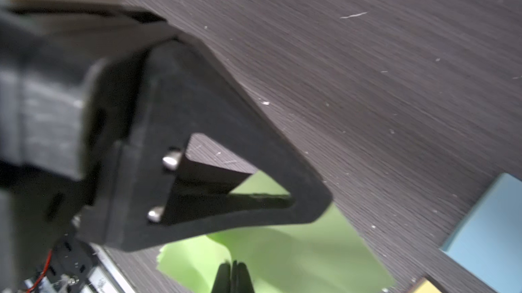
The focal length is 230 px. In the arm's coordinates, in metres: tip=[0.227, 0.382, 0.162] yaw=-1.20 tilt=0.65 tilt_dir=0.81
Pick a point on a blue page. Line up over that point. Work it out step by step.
Blue page: pixel (506, 226)
Going straight down, the gripper lands at: (281, 215)
Offset right in the image: about 0.175 m
Offset up in the image: about 0.003 m
Image right, in the arm's axes = (cos(yaw), sin(yaw)) = (cos(-1.20), sin(-1.20)) = (0.362, -0.932)
Image up, in the arm's axes = (-sin(yaw), cos(yaw)) = (0.932, 0.362)
Move = offset right * image right + offset up * image up = 0.175 * (0.362, -0.932) + 0.003 * (0.932, 0.362) = (0.066, -0.162) m
New position = tip + move = (0.227, 0.382) + (0.066, -0.162) = (0.293, 0.220) m
Length of the move = sqrt(0.066^2 + (-0.162)^2) = 0.175 m
Lined up to begin with (within 0.02 m)? 0.175 >= 0.02, so no
